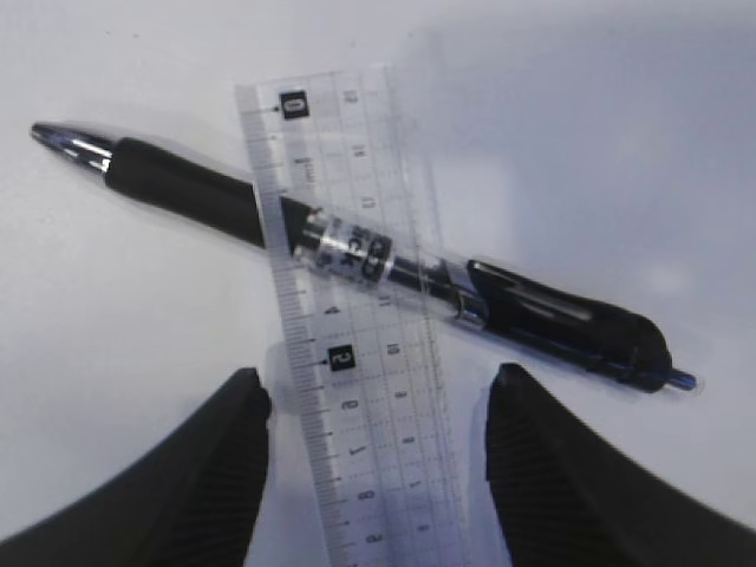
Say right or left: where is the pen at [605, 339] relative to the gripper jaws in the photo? Right.
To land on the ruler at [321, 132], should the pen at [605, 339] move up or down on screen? Up.
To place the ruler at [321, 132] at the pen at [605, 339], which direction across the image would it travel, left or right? Right.
